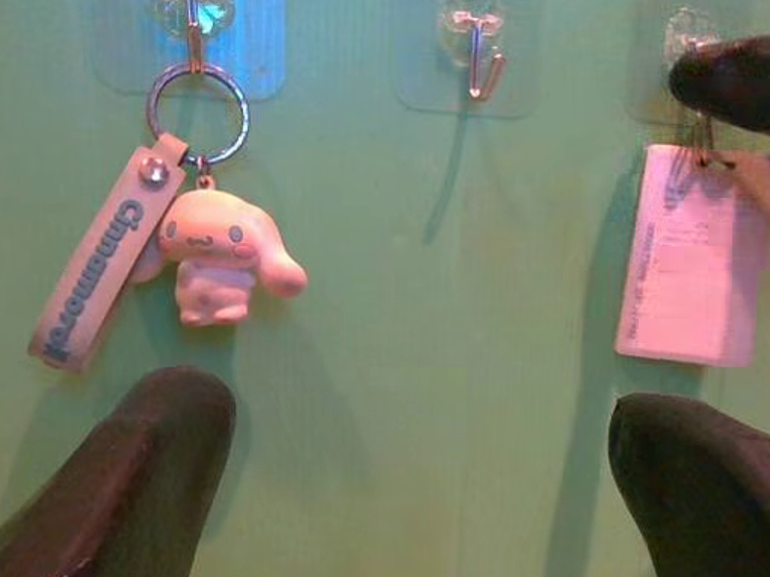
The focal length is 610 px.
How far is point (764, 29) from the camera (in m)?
0.23
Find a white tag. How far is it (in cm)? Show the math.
Position in the image: (693, 253)
Edge pixels: (683, 361), (712, 167)
Apparent size = sqrt((712 - 683)^2 + (361 - 167)^2) = 196 px
True size: about 7.5 cm
Depth = focal length * true size / apparent size = 610 * 7.5 / 196 = 23.3 cm
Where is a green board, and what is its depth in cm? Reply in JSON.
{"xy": [385, 435], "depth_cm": 21.6}
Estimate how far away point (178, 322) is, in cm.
18.5
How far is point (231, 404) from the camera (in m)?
0.10
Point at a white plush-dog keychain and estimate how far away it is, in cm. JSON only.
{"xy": [212, 253], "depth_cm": 16.5}
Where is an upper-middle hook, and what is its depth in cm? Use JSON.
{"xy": [474, 65], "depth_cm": 19.9}
